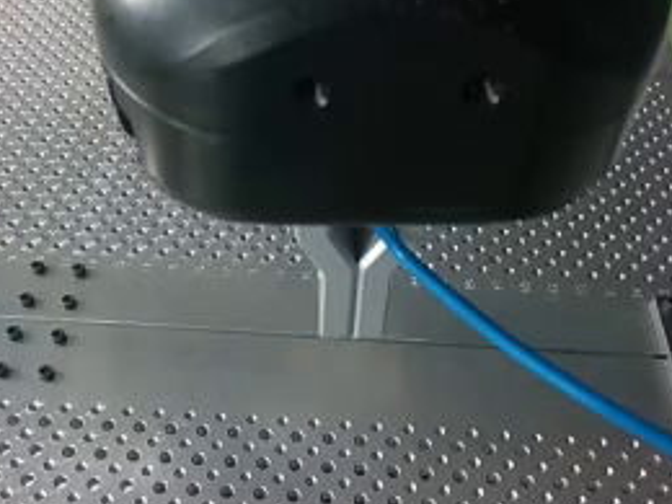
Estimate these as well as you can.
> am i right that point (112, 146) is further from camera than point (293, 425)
Yep
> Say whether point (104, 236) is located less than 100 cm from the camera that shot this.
Yep
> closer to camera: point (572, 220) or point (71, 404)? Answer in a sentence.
Point (71, 404) sits closer.
